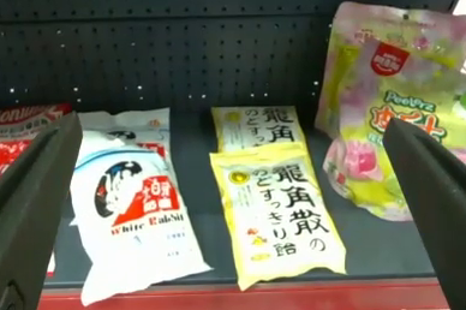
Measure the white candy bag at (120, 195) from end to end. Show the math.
Actual size ≈ 18.5 cm
Edge pixels: (104, 134), (146, 287)
Apparent size = √((146 - 104)² + (287 - 134)²) = 159 px
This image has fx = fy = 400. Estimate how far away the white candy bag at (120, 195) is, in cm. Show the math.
Depth = focal length × actual size / apparent size = 400 × 18.5 / 159 = 46.5 cm
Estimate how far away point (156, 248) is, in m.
0.416
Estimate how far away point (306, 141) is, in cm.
58.0
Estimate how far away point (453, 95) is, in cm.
40.4
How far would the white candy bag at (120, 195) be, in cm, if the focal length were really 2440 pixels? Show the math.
Depth = focal length × actual size / apparent size = 2440 × 18.5 / 159 = 283.9 cm
